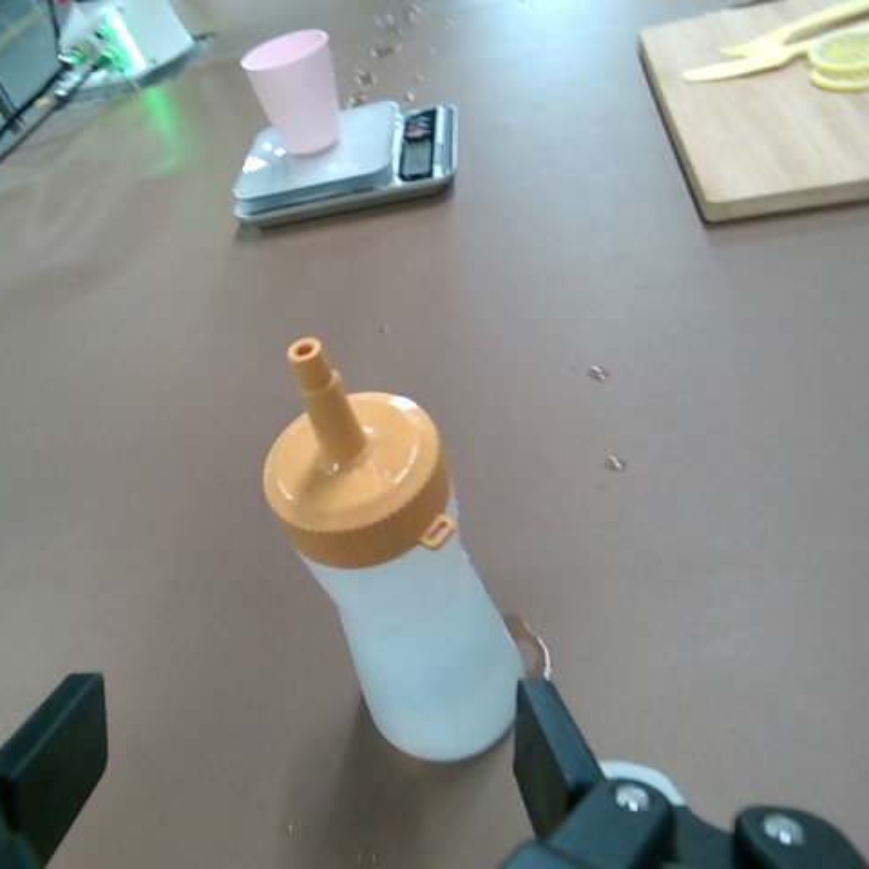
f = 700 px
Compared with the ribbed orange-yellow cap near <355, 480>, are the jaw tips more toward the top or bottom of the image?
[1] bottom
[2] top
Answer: [1]
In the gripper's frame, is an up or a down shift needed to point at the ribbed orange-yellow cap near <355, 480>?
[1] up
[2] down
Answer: [1]
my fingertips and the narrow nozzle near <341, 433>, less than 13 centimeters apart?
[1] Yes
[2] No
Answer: [1]
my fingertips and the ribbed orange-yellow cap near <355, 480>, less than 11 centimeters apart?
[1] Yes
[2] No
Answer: [1]
